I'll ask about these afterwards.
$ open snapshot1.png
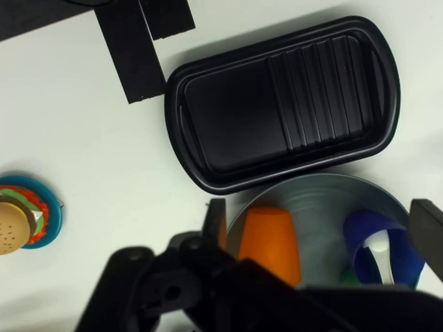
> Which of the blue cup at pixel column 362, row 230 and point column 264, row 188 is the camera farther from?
point column 264, row 188
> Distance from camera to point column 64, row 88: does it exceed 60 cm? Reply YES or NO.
NO
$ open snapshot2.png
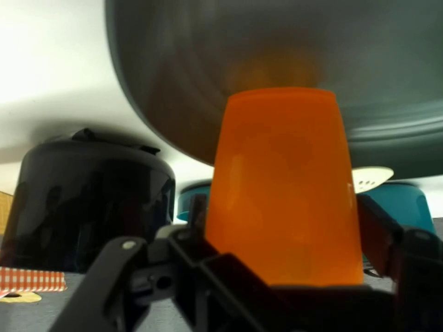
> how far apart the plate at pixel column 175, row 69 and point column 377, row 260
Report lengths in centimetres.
approx. 11.2 cm
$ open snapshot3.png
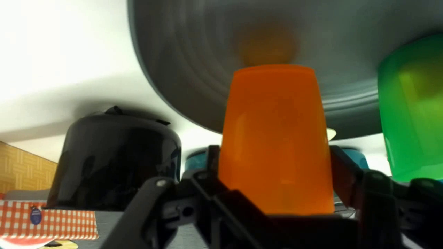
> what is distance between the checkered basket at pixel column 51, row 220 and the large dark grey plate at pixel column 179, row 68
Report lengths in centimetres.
approx. 29.7 cm
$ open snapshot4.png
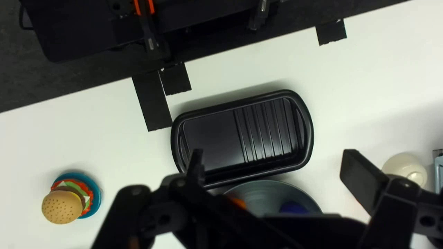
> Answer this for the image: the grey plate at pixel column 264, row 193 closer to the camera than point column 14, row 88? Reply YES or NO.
YES
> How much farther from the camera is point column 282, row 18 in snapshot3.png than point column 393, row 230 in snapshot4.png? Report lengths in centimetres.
6.4 cm
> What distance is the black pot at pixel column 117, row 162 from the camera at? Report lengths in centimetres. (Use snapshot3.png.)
approx. 20.6 cm
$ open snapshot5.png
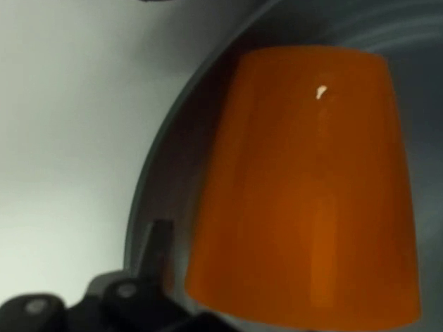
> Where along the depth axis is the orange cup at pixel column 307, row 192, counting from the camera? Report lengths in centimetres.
approx. 14.5 cm
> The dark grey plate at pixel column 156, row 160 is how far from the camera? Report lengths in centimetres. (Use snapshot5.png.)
approx. 17.1 cm
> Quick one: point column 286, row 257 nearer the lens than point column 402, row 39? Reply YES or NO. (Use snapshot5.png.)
YES
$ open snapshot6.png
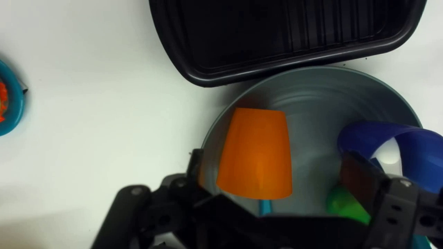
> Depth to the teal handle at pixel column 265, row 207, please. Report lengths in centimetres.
approx. 31.7 cm
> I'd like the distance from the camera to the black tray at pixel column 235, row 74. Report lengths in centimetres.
approx. 24.9 cm
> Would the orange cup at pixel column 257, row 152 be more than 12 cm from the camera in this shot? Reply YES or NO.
YES
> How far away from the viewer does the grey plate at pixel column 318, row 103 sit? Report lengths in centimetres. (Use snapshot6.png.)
approx. 27.9 cm
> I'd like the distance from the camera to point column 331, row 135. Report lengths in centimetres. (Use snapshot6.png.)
approx. 29.4 cm
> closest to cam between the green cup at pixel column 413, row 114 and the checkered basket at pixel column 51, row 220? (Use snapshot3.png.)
the green cup
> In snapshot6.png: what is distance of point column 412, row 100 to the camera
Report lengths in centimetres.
approx. 28.6 cm
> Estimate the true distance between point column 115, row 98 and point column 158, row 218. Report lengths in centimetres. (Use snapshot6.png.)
approx. 20.6 cm
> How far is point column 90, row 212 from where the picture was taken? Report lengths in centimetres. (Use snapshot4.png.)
approx. 50.8 cm
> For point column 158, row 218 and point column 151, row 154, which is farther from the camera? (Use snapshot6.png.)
point column 151, row 154
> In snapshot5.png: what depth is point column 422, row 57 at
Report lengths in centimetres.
approx. 20.0 cm
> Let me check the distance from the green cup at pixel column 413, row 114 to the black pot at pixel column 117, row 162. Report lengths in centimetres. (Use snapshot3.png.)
approx. 20.7 cm
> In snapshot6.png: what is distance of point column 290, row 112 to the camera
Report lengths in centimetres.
approx. 28.3 cm
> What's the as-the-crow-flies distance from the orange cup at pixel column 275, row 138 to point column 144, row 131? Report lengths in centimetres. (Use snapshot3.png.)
approx. 13.1 cm
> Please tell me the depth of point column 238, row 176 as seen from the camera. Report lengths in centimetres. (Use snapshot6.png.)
approx. 23.0 cm
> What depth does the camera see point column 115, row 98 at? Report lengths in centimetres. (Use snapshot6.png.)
approx. 28.4 cm
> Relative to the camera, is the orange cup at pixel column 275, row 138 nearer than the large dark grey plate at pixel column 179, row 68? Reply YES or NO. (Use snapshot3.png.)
YES
